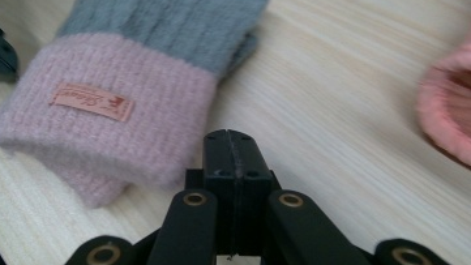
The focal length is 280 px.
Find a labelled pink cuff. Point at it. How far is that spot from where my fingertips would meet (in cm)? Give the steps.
Where the fingertips would meet: pixel (220, 148), depth ≈ 11.2 cm
Labelled pink cuff: pixel (111, 106), depth ≈ 11.8 cm
Ahead = object depth − fingertip depth = 11.8 − 11.2 = 0.6 cm
Right of the fingertips ≈ -4.5 cm
Down from the fingertips ≈ -1.7 cm
Straight-line distance = √(ahead² + right² + down²) = √(0.6² + (-4.5)² + (-1.7)²) = 4.8 cm
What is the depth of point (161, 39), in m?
0.143
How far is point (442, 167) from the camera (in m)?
0.123
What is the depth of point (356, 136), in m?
0.133
